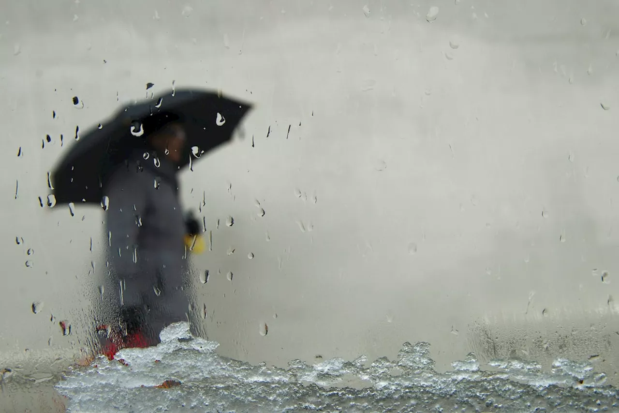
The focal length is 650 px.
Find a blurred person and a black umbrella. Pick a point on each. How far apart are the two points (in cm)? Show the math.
Blurred person: at (147, 241), depth ≈ 312.5 cm
Black umbrella: at (141, 121), depth ≈ 316.2 cm
Offset in the image plane ≈ 58.3 cm
Depth offset = 316.2 − 312.5 = 3.7 cm
Total distance = √(offset in the image plane² + depth offset²) = √(58.3² + 3.7²) = 58.4 cm
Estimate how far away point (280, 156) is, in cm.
319.4
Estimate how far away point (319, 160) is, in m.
3.24
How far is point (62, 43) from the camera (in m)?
3.19
